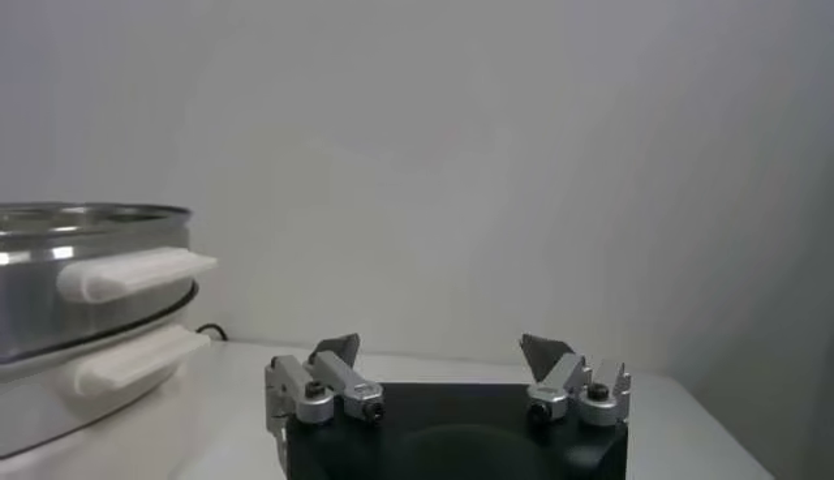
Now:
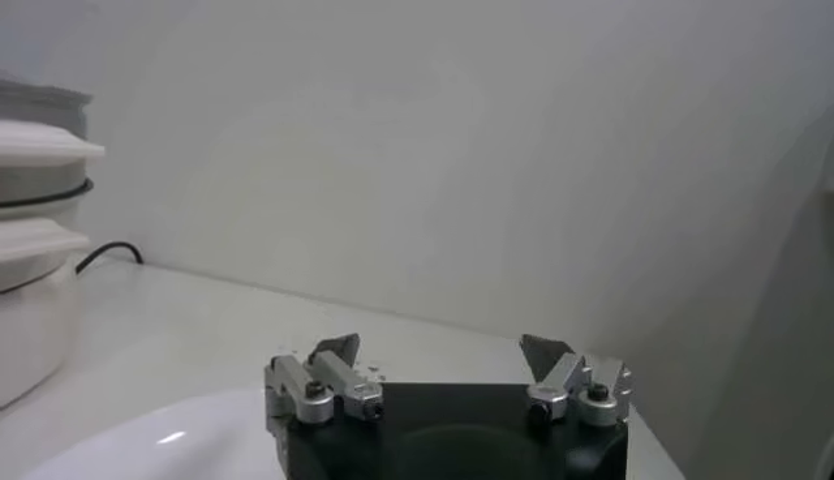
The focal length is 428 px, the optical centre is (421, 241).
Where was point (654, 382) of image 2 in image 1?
[738, 405]
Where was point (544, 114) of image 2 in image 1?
[582, 157]
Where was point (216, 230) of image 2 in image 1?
[290, 302]
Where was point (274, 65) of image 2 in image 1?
[327, 149]
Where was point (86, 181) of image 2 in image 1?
[193, 283]
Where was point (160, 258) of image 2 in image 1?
[242, 334]
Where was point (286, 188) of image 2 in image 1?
[349, 257]
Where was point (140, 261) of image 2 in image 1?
[224, 338]
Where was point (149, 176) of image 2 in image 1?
[226, 261]
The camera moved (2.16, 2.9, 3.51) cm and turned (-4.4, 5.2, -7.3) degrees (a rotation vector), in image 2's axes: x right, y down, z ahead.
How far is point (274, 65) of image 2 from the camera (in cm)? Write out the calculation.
Same point in image 1: (327, 149)
Lens distortion: small
Without the rotation = (327, 149) rotated by (4.4, -5.2, 7.3) degrees = (298, 97)
Disparity in y = 97 - 65 = 32 px
Pixels from centre = 97 - 241 = -144 px
Depth = (focal length * move down - pixels from centre * move ahead) / disparity = (428 * 2.9 - (-144) * 3.51) / 32 = (1241.2 - (-505.44)) / 32 = 1746.64 / 32 = 54.6 cm
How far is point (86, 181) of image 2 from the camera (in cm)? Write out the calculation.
Same point in image 1: (193, 283)
Lens distortion: small
Without the rotation = (193, 283) rotated by (4.4, -5.2, 7.3) degrees = (139, 218)
Disparity in x = 139 - 86 = 53 px
Pixels from centre = 139 - 421 = -282 px
Depth = (focal length * move right - pixels from centre * move ahead) / disparity = (428 * 2.16 - (-282) * 3.51) / 53 = (924.48 - (-989.82)) / 53 = 1914.3 / 53 = 36.1 cm
